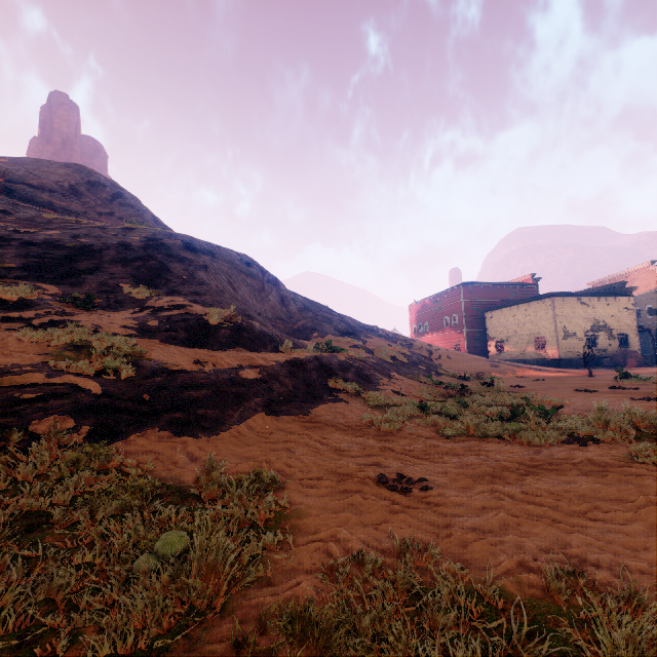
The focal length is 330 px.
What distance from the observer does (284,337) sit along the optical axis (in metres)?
14.7

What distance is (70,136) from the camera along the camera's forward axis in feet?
230

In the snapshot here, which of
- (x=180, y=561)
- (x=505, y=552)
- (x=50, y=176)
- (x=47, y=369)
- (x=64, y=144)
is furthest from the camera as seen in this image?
(x=64, y=144)

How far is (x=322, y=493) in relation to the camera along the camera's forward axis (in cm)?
358

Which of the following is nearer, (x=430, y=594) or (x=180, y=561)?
(x=430, y=594)

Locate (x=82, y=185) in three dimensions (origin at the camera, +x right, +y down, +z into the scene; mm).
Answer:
(-20687, -12050, 27641)

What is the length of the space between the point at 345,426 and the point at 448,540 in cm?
414

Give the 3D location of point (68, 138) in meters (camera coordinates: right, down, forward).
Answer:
(-55.06, -40.29, 69.50)

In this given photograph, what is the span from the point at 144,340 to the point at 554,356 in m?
36.1

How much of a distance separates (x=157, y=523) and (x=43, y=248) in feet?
46.2

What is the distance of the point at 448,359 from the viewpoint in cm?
2625

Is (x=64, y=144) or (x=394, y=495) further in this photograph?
(x=64, y=144)

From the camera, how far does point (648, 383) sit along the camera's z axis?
14.0 meters

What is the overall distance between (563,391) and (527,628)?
44.3ft

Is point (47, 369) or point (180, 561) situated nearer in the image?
point (180, 561)

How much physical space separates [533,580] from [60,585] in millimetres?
3035

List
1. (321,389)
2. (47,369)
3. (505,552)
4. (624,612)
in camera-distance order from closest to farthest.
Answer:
(624,612) < (505,552) < (47,369) < (321,389)

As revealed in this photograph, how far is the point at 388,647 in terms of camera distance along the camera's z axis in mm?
1629

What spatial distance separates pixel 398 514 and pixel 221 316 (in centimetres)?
941

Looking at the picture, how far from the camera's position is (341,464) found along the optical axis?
4.44 meters

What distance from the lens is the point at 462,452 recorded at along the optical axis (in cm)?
511

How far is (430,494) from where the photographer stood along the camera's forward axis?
3527 mm

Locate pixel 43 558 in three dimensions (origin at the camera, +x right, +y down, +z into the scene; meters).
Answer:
(-2.08, 1.69, 2.40)
